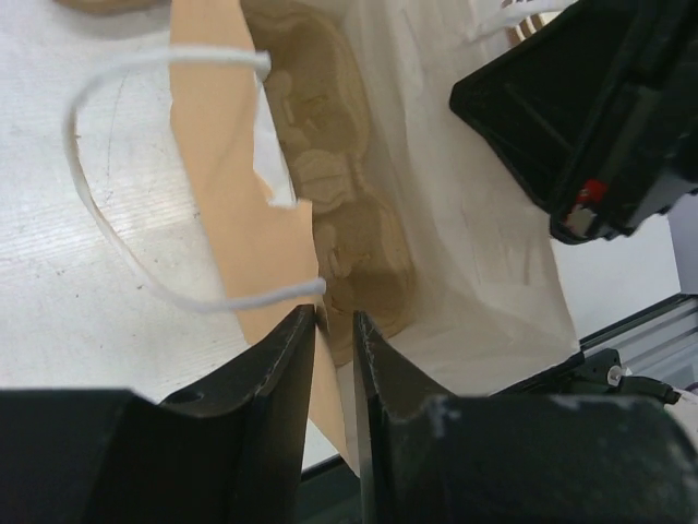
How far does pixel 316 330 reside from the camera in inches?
5.84

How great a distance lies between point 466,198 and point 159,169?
0.897ft

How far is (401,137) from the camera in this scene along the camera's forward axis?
0.803ft

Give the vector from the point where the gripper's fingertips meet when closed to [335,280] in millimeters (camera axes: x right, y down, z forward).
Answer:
(-3, -8, 142)

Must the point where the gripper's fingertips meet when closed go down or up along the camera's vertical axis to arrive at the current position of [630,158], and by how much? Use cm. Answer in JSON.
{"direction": "up", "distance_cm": 4.6}

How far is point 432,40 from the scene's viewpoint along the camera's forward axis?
0.20 m

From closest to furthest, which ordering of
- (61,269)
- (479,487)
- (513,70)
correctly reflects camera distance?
(479,487), (513,70), (61,269)

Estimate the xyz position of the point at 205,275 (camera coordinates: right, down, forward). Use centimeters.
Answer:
(-12.6, 0.8, 38.3)

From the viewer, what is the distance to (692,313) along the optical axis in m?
0.65

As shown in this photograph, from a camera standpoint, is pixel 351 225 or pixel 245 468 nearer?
pixel 245 468

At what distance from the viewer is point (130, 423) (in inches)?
1.40

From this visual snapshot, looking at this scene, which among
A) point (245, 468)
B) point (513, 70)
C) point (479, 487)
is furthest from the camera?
point (513, 70)

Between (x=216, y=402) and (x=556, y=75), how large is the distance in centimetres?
14.5

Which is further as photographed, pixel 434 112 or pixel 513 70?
pixel 434 112

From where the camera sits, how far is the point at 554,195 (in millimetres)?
142

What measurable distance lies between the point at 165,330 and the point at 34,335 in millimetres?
96

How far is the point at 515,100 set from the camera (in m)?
0.16

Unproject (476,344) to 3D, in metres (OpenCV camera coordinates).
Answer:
(0.069, 0.041, 0.227)

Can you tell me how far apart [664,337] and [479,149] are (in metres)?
0.61

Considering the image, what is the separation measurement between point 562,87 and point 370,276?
6.72 inches

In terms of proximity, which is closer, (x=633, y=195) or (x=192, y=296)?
(x=633, y=195)

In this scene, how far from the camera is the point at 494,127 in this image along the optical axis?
0.570 feet

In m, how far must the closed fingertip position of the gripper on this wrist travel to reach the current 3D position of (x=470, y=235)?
0.10

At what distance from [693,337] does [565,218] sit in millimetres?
696

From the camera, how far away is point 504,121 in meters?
0.17

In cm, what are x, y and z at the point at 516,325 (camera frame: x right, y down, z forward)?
(8.4, 2.9, 21.1)

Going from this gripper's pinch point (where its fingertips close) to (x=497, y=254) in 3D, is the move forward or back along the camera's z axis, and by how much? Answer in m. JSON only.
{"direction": "forward", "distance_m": 0.061}
